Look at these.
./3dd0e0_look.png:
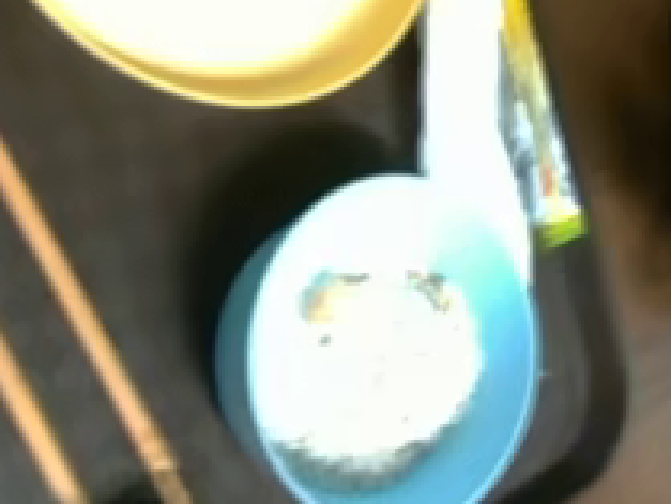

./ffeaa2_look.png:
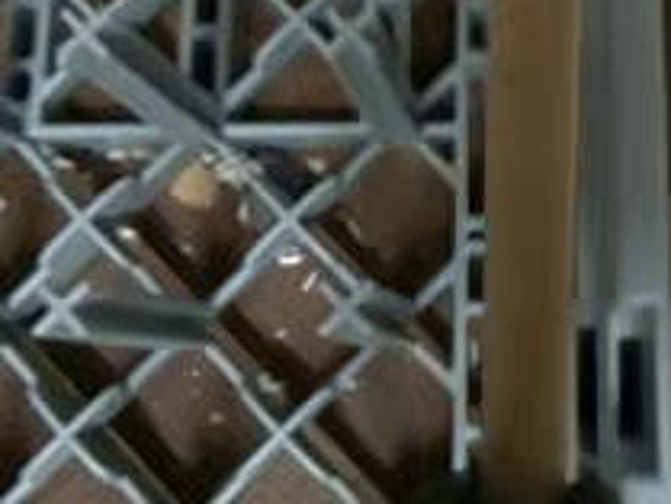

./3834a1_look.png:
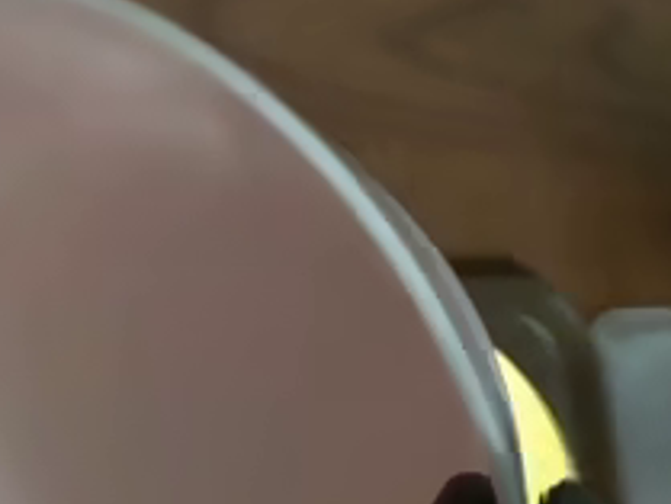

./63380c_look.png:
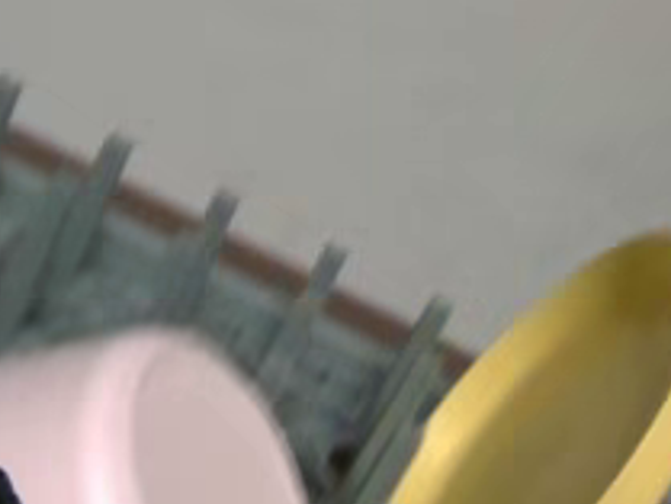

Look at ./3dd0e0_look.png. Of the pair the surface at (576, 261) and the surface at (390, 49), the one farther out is the surface at (576, 261).
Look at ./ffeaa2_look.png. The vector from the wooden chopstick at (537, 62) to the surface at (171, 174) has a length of 22.0 cm.
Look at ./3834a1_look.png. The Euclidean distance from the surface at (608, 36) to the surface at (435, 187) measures 17.5 cm.
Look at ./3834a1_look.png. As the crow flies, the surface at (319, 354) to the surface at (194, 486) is 2.5 cm.
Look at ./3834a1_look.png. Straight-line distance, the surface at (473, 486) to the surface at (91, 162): 6.8 cm.
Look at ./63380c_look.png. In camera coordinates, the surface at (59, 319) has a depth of 47.6 cm.
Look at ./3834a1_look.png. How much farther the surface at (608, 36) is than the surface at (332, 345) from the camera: 46.3 cm.
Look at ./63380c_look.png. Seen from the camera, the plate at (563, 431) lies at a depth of 39.4 cm.
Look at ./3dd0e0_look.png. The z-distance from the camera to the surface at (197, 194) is 37.0 cm.
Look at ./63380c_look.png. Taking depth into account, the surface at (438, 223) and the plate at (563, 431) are 26.8 cm apart.
